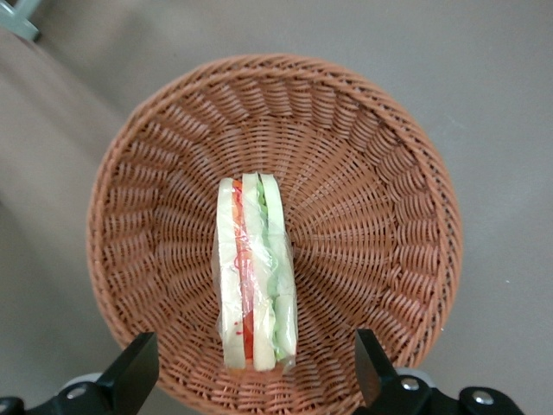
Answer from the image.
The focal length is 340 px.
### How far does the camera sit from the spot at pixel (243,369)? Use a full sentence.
Relative to the camera, the spot at pixel (243,369) sits at a depth of 19.8 centimeters.

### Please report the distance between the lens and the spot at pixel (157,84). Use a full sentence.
From the lens, the spot at pixel (157,84) is about 31.0 centimeters away.

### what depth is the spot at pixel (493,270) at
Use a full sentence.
The spot at pixel (493,270) lies at roughly 29.8 centimeters from the camera.

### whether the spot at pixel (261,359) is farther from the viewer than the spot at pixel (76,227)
No.

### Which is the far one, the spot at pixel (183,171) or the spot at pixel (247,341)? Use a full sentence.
Between the spot at pixel (183,171) and the spot at pixel (247,341), the object deeper in the scene is the spot at pixel (183,171).

